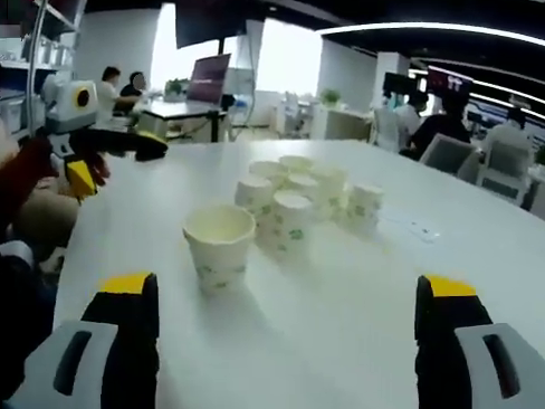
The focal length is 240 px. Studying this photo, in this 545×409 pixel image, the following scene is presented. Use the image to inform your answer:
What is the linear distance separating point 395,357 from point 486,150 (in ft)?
6.80

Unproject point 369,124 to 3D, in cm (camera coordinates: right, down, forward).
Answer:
(172.9, -139.6, 380.2)

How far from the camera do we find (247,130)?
4989 millimetres

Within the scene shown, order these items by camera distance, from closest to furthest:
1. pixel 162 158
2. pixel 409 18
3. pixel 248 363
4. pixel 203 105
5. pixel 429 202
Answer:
1. pixel 248 363
2. pixel 429 202
3. pixel 162 158
4. pixel 203 105
5. pixel 409 18

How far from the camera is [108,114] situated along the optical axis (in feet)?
8.02

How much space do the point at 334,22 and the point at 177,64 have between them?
3.52m

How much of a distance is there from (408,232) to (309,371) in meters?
0.34

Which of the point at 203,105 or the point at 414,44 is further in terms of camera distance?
the point at 414,44

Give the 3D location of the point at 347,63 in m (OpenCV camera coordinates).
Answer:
(1.987, -3.690, 5.208)

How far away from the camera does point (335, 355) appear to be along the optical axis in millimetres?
196

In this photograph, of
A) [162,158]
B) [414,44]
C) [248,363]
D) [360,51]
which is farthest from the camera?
[360,51]

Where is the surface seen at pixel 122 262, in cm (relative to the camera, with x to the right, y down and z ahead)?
(-20.5, 8.6, 27.1)

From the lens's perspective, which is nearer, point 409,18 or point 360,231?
point 360,231

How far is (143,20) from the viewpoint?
300.0 centimetres

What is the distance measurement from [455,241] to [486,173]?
70.42 inches

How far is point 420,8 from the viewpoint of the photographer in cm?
225.1

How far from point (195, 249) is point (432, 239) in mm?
417

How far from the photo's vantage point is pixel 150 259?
0.29m

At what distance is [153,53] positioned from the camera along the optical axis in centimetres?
343.9

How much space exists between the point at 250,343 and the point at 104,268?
21.1cm

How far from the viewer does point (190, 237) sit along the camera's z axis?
8.58 inches

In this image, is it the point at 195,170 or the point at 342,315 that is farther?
the point at 195,170

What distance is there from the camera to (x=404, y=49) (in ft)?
14.15
